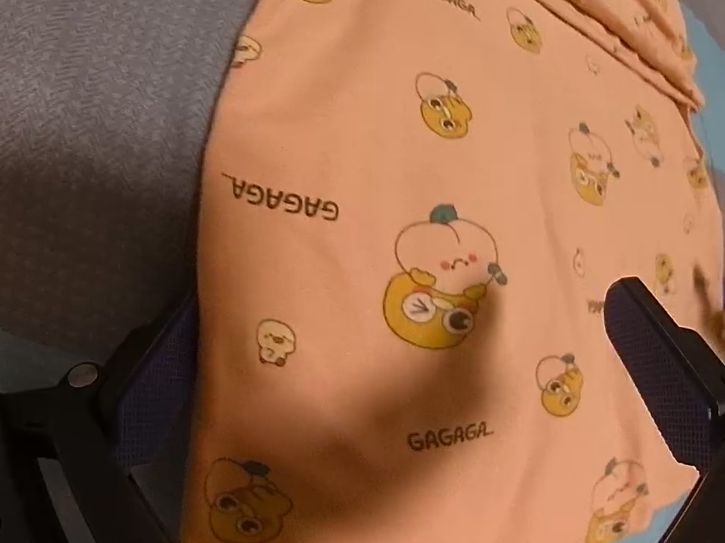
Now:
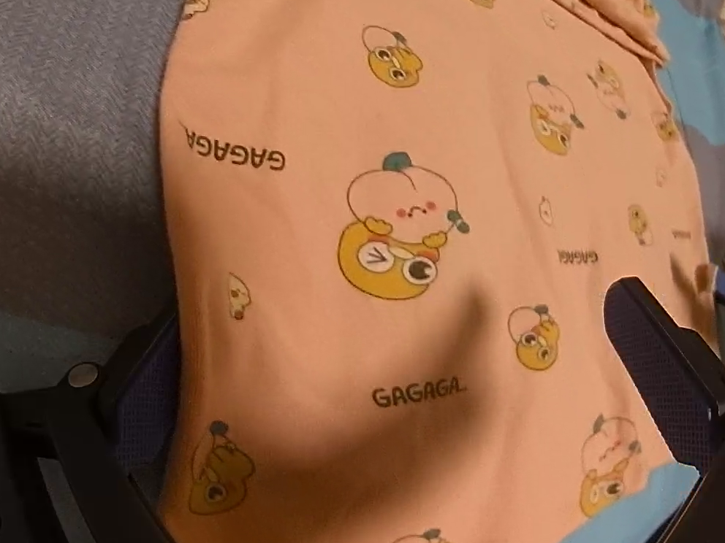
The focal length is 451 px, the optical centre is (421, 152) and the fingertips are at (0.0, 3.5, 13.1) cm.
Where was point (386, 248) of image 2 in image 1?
[429, 299]
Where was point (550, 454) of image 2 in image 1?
[563, 494]
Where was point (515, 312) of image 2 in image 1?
[543, 361]
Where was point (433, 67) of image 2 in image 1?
[482, 117]
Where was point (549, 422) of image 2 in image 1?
[566, 464]
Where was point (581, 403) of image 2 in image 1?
[596, 448]
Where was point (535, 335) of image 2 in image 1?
[560, 383]
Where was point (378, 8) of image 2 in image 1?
[431, 54]
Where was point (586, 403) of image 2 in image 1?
[601, 447]
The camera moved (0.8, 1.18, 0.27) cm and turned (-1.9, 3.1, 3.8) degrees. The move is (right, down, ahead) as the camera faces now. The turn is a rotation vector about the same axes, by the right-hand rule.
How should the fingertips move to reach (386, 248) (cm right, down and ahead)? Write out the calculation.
In image 1: (429, 299)
Lens distortion: too large to triangulate
Estimated depth ≈ 12.9 cm
Right of the camera = (x - centre x) · depth / focal length = (386 - 421) · 12.9 / 451 = -1.0 cm
Down from the camera = (y - centre y) · depth / focal length = (248 - 152) · 12.9 / 451 = 2.7 cm
Offset = (right, down, depth) - fingertips = (-1.0, 2.7, 12.9) - (0.0, 3.5, 13.1) = (-1.0, -0.8, -0.2) cm
Between the fingers? yes
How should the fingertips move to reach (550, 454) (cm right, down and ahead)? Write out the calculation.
In image 1: (563, 494)
Lens distortion: too large to triangulate
Estimated depth ≈ 13.4 cm
Right of the camera ≈ 4.8 cm
Down from the camera ≈ 11.1 cm
Offset = (right, down, depth) - fingertips = (4.8, 11.1, 13.4) - (0.0, 3.5, 13.1) = (4.8, 7.6, 0.3) cm
Between the fingers? no
